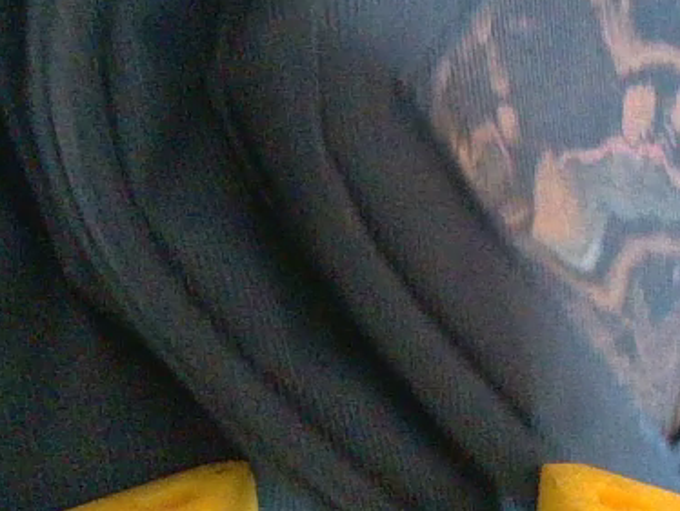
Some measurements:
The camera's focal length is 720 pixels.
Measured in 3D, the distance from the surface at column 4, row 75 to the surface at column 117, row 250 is 0.02 metres.
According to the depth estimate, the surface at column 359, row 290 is 0.09 metres from the camera.
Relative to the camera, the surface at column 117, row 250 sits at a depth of 0.08 metres.
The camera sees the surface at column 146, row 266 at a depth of 0.08 metres.
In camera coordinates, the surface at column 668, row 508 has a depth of 0.08 metres.
